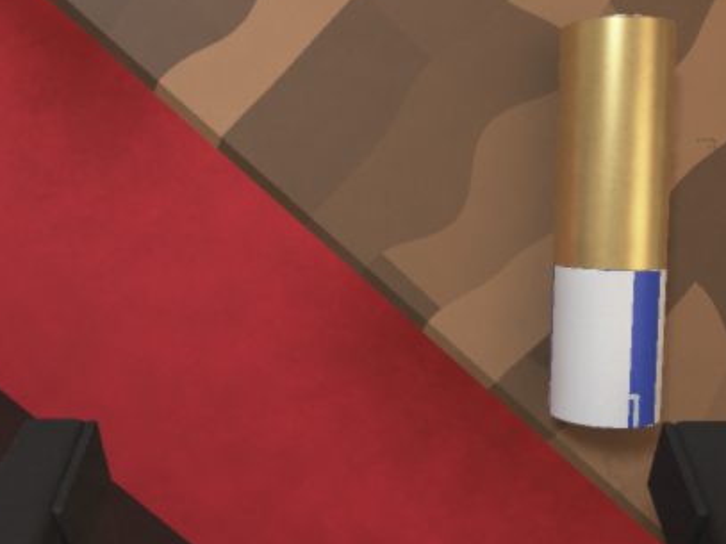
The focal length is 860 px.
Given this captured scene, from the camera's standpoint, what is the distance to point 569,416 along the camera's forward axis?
140 mm

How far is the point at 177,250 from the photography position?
920 millimetres

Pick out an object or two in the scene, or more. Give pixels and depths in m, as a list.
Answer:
- battery (610,220): 0.135 m

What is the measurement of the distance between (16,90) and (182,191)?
19.7cm

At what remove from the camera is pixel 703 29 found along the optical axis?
5.96 inches

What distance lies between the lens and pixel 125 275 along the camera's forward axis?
91.8 cm

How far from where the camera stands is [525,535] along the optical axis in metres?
0.98

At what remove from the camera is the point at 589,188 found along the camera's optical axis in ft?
0.45

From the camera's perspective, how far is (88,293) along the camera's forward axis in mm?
916

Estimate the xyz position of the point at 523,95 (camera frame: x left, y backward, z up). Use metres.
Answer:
(-0.028, -0.150, 0.031)

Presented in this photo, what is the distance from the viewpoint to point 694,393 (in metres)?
0.16

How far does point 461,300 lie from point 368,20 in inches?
2.00

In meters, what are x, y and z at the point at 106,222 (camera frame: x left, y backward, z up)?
(0.271, -0.911, 0.053)
